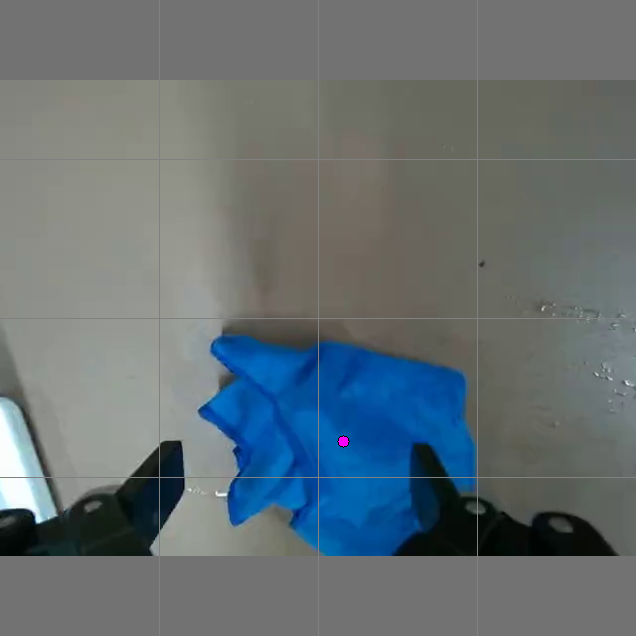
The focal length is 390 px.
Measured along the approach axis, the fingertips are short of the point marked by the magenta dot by 5 centimeters.
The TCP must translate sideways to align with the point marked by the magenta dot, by 2 centimeters to the right.
